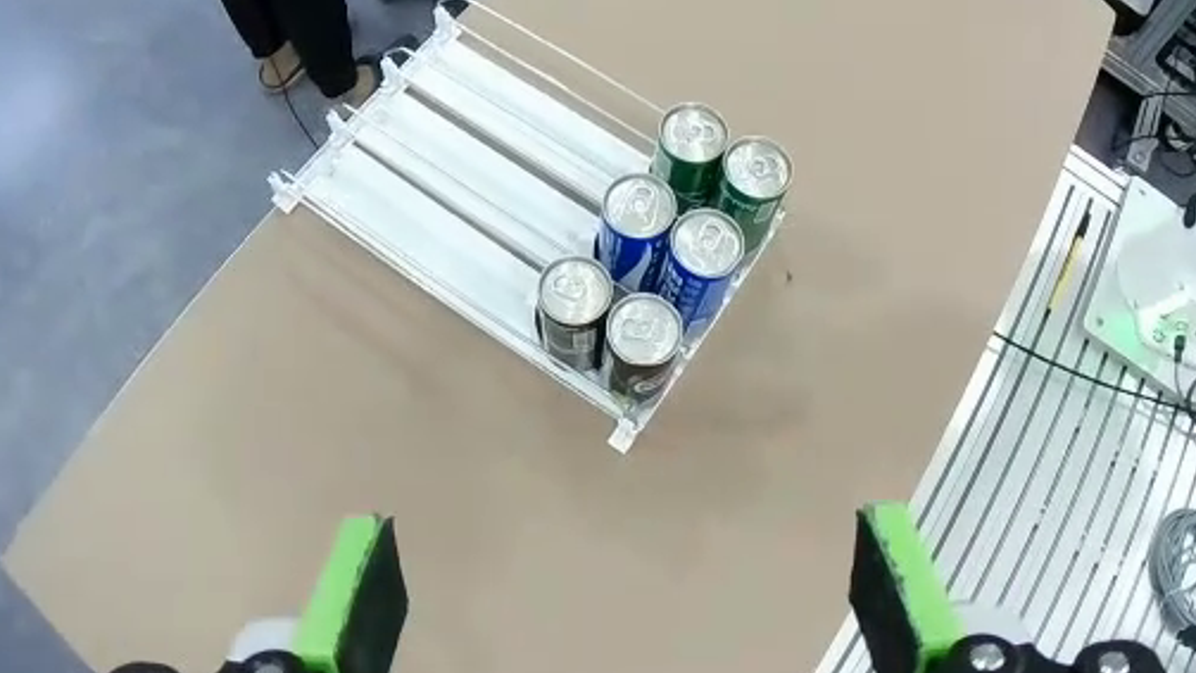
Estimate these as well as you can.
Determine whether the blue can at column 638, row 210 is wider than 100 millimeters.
No
